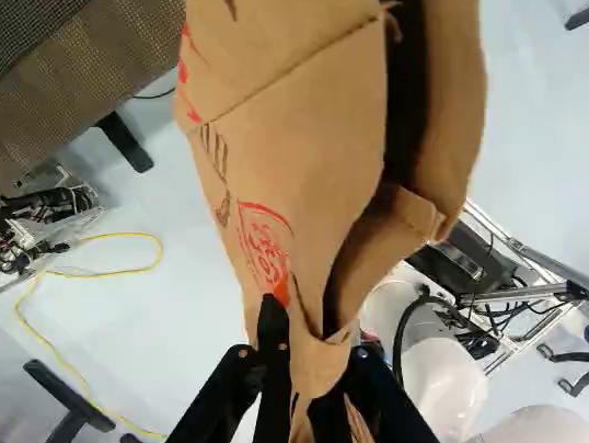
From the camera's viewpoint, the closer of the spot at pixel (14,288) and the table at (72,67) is the table at (72,67).
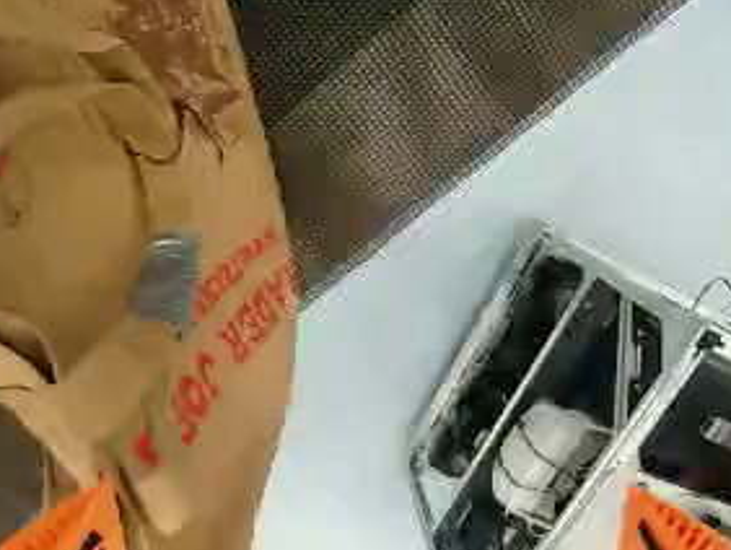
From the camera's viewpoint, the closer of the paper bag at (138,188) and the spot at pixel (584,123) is the paper bag at (138,188).
